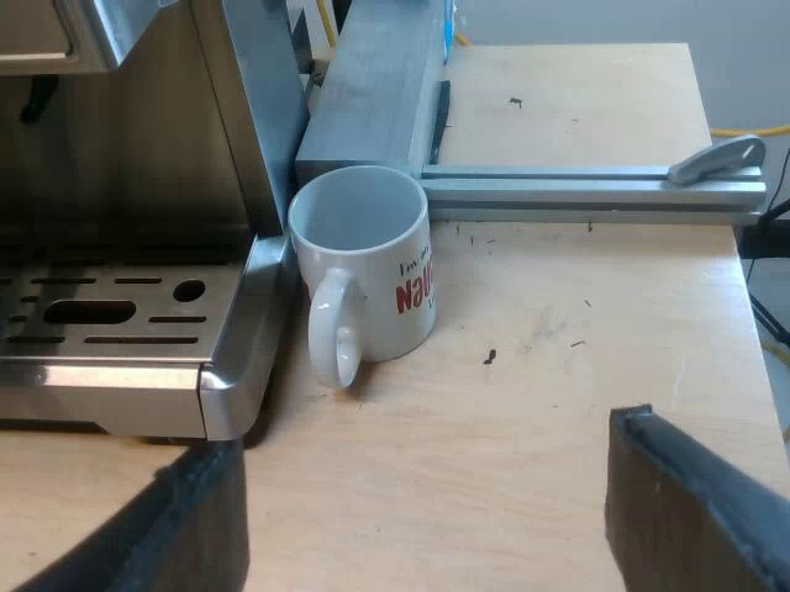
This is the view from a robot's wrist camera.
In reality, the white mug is 7.4 cm wide.
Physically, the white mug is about 12.0 cm in length.
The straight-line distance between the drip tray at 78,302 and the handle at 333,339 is 16.6 cm.
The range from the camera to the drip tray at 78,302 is 45.4 cm.
